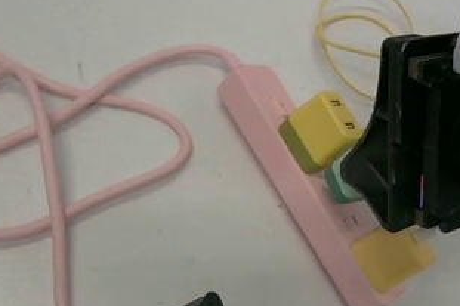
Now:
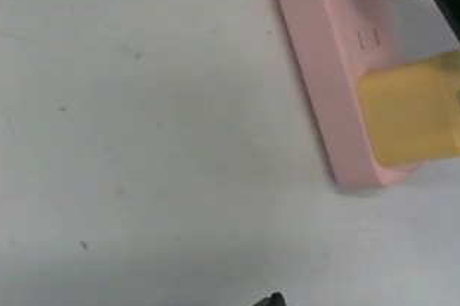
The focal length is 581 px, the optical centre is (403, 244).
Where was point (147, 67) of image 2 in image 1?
[206, 268]
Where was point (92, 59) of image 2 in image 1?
[175, 271]
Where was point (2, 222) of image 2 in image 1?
out of view
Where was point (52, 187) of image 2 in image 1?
out of view
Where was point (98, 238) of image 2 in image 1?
out of view
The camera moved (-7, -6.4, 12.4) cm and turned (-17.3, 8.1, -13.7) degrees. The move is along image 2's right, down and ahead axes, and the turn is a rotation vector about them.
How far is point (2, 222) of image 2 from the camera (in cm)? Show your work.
Match in image 1: out of view, so can't triangulate
Depth by eye ≈ 20.1 cm
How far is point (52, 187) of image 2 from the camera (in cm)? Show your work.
Match in image 1: out of view, so can't triangulate
Depth by eye ≈ 21.0 cm
